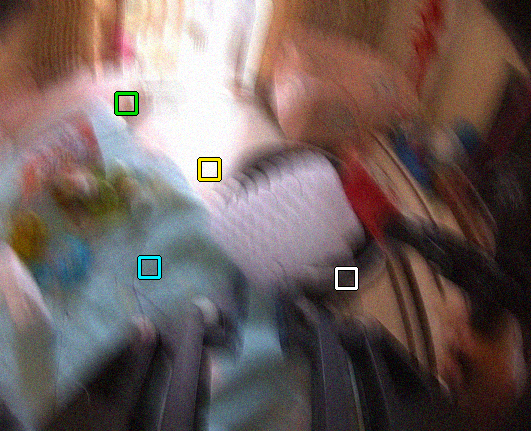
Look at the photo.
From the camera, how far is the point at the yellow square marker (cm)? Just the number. 104.7
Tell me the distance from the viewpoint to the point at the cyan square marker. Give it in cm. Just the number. 16.7
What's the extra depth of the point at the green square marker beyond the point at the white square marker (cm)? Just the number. 82.4
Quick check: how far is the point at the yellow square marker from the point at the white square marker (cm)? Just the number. 99.2
